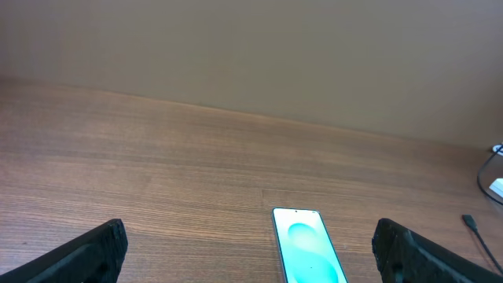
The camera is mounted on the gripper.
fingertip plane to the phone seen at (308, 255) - 13.7 centimetres
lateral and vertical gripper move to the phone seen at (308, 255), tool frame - Right: 6.7 centimetres / down: 17.8 centimetres
